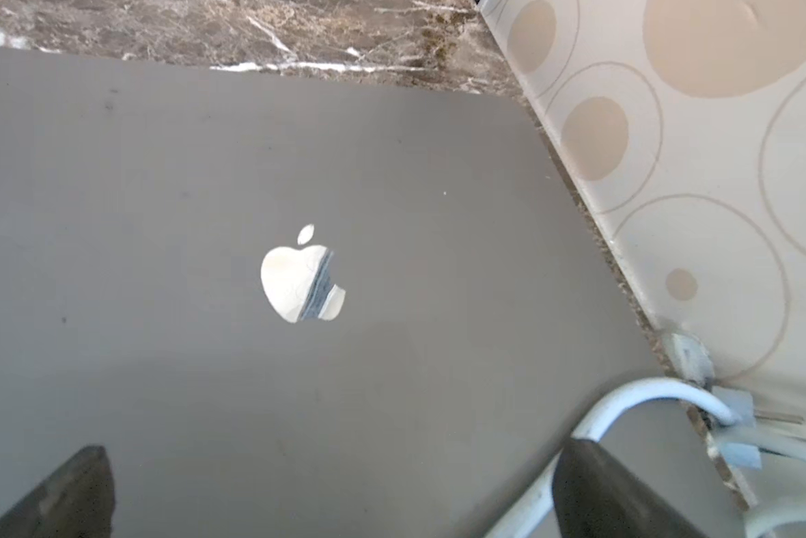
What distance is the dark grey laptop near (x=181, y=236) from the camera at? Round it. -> That's 17 centimeters.
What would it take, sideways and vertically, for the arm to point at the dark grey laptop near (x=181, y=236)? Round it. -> 6 centimeters to the left and 0 centimeters up in the end effector's frame.
